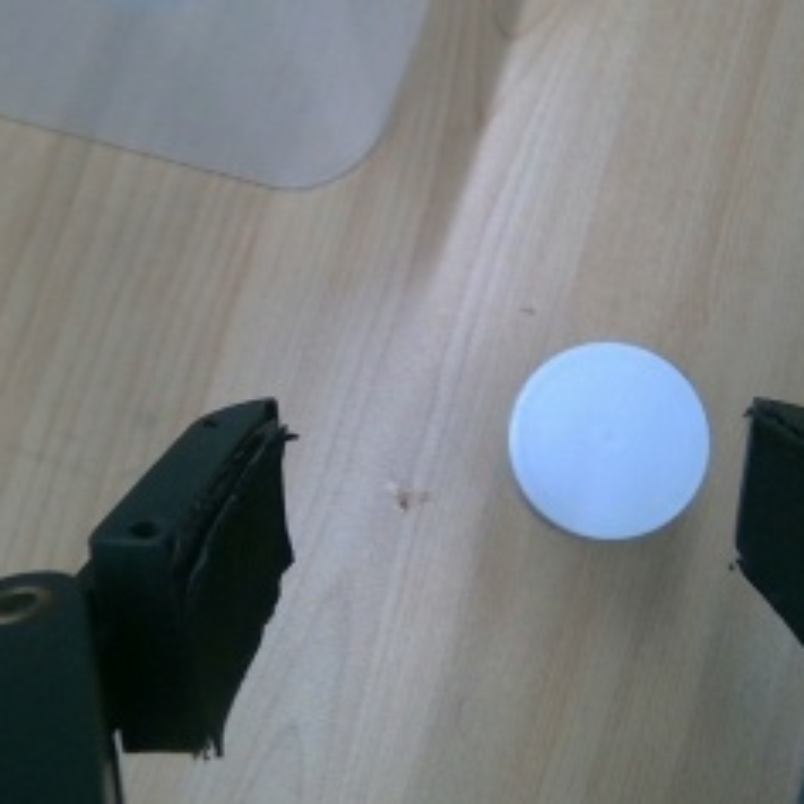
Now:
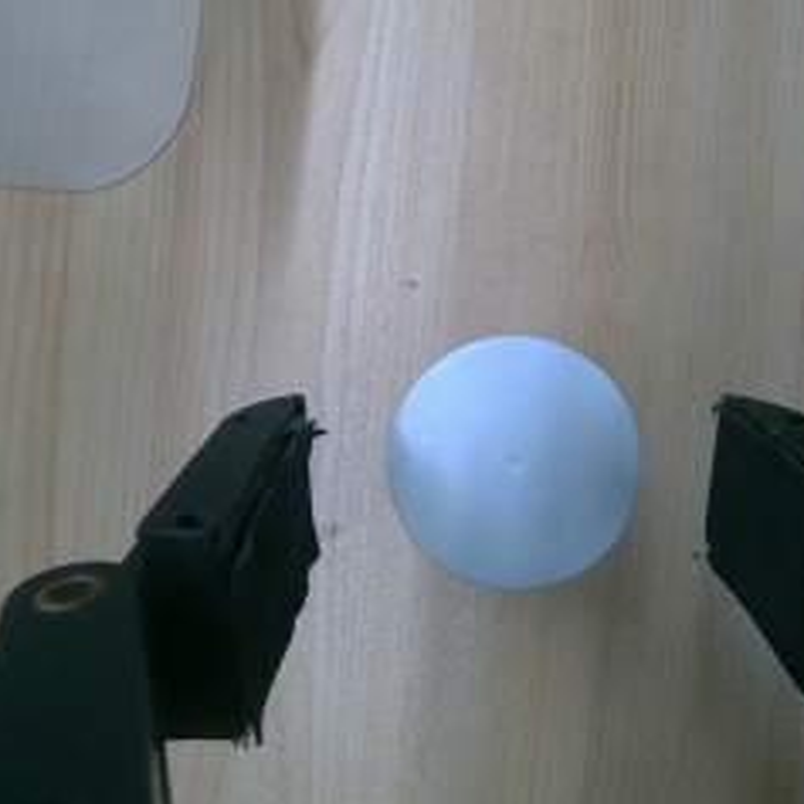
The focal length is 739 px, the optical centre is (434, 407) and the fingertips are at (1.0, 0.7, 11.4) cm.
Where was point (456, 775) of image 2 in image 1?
[483, 733]
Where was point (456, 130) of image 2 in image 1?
[589, 199]
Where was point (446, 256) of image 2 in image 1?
[562, 295]
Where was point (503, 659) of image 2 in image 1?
[545, 637]
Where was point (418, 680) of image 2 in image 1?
[468, 639]
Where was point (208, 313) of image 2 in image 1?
[359, 302]
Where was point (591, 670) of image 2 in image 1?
[620, 660]
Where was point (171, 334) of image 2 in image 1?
[325, 312]
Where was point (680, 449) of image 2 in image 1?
[730, 460]
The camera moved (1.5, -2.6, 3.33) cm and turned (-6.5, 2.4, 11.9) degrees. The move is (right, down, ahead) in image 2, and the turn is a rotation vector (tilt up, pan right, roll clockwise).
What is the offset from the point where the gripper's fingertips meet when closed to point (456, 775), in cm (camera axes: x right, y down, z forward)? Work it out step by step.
Same point in image 1: (483, 733)
Lens distortion: small
Corrected for the turn = (483, 733) rotated by (6.5, -2.4, -11.9) degrees = (506, 624)
Shift in y = 624 − 775 = -151 px
Pixels from centre = 624 − 407 = 217 px
Depth = (focal length × move down − pixels from centre × move ahead) ÷ shift = (739 × (-2.6) − 217 × 3.33) ÷ (-151) = (-1921.4 − 722.61) ÷ (-151) = -2644.01 ÷ (-151) = 17.5 cm
Right of the camera = (x − centre x) × depth ÷ focal length = (456 − 434) × 17.5 ÷ 739 = 0.5 cm
Down from the camera = (y − centre y) × depth ÷ focal length = (775 − 407) × 17.5 ÷ 739 = 8.7 cm
Offset = (right, down, depth) − fingertips = (0.5, 8.7, 17.5) − (1.0, 0.7, 11.4) = (-0.5, 8.0, 6.1) cm
Would the fingertips close on that exact spot? no
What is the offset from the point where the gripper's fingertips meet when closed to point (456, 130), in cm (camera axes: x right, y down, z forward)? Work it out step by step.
Same point in image 1: (589, 199)
Lens distortion: small
Corrected for the turn = (589, 199) rotated by (6.5, -2.4, -11.9) degrees = (506, 82)
Shift in x = 506 − 456 = 50 px
Pixels from centre = 506 − 434 = 72 px
Depth = (focal length × move right − pixels from centre × move ahead) ÷ shift = (739 × 1.5 − 72 × 3.33) ÷ 50 = (1108.5 − 239.76) ÷ 50 = 868.74 ÷ 50 = 17.4 cm
Right of the camera = (x − centre x) × depth ÷ focal length = (456 − 434) × 17.4 ÷ 739 = 0.5 cm
Down from the camera = (y − centre y) × depth ÷ focal length = (130 − 407) × 17.4 ÷ 739 = -6.5 cm
Offset = (right, down, depth) − fingertips = (0.5, -6.5, 17.4) − (1.0, 0.7, 11.4) = (-0.5, -7.2, 6.0) cm
Would the fingertips close on that exact spot? no
